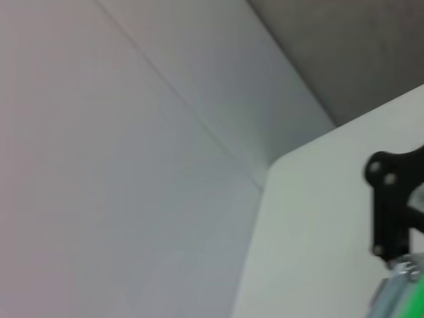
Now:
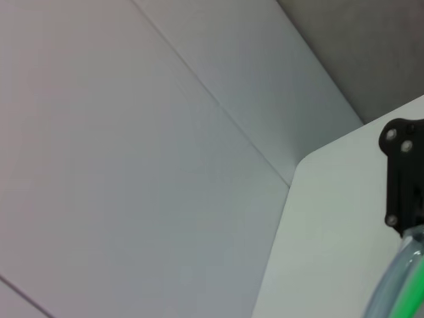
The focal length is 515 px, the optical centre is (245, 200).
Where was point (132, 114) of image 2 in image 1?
[102, 123]
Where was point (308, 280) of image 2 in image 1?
[283, 289]
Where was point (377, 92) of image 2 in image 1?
[347, 91]
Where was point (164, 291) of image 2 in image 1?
[138, 306]
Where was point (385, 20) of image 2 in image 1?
[355, 20]
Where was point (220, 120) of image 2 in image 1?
[191, 125]
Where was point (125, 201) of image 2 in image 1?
[97, 214]
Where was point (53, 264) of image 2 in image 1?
[22, 285]
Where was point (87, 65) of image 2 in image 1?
[53, 73]
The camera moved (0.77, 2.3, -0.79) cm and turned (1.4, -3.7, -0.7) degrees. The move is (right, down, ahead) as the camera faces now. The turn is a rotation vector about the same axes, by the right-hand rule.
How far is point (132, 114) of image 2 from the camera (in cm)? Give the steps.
Match in image 1: (102, 123)
Lens distortion: small
Without the rotation = (102, 123) rotated by (-1.4, 3.7, 0.7) degrees = (139, 135)
Disparity in y = 135 − 114 = 21 px
Pixels from centre = 135 − 200 = -65 px
Depth = (focal length × move down − pixels from centre × move ahead) / disparity = (515 × 2.3 − (-65) × (-0.79)) / 21 = (1184.5 − 51.35) / 21 = 1133.15 / 21 = 54.0 cm
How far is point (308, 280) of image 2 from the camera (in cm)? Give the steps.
Match in image 1: (283, 289)
Lens distortion: small
Without the rotation = (283, 289) rotated by (-1.4, 3.7, 0.7) degrees = (316, 303)
Disparity in y = 303 − 280 = 23 px
Pixels from centre = 303 − 200 = 103 px
Depth = (focal length × move down − pixels from centre × move ahead) / disparity = (515 × 2.3 − 103 × (-0.79)) / 23 = (1184.5 − (-81.37)) / 23 = 1265.87 / 23 = 55.0 cm
